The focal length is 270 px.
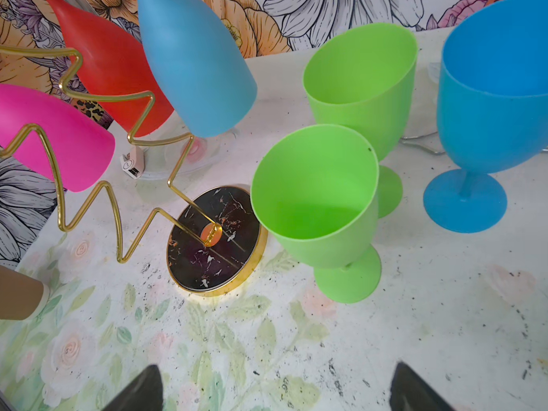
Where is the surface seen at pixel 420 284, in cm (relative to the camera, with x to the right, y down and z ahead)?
(14.9, 7.6, 26.4)

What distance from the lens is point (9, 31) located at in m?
0.583

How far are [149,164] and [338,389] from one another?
1.665 ft

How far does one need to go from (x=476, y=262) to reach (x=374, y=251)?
0.309 feet

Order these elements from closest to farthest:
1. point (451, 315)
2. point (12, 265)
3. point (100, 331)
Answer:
point (451, 315) < point (100, 331) < point (12, 265)

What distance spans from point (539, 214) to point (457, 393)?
17.9 cm

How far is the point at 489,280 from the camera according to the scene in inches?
9.62

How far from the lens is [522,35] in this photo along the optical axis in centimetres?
19.0

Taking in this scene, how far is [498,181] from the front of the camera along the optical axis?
28.5cm

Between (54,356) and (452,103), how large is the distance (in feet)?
1.920

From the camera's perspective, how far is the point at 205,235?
377 millimetres

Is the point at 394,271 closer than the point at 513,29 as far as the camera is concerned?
No

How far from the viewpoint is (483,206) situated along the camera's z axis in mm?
275

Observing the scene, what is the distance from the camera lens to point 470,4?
1.356 feet

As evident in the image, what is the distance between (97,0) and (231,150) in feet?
1.714

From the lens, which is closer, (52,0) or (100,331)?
(52,0)

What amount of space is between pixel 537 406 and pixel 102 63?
0.466m

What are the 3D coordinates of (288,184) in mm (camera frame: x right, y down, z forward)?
(11, -15, 216)

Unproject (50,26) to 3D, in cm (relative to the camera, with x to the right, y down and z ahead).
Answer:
(-50.6, -37.8, 64.1)

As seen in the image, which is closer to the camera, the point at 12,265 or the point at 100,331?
the point at 100,331

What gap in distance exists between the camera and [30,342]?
44.0 centimetres

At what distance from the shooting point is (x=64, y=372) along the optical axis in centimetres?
38.3

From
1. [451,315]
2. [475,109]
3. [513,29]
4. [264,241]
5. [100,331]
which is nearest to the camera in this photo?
[475,109]
